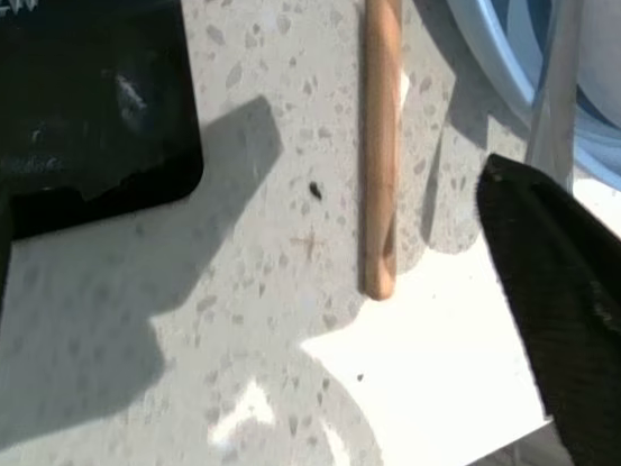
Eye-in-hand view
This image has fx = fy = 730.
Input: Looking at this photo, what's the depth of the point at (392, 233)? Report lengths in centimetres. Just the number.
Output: 17.7
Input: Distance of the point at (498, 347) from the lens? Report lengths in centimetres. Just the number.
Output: 20.8
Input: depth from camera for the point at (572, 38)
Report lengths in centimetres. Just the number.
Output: 16.9
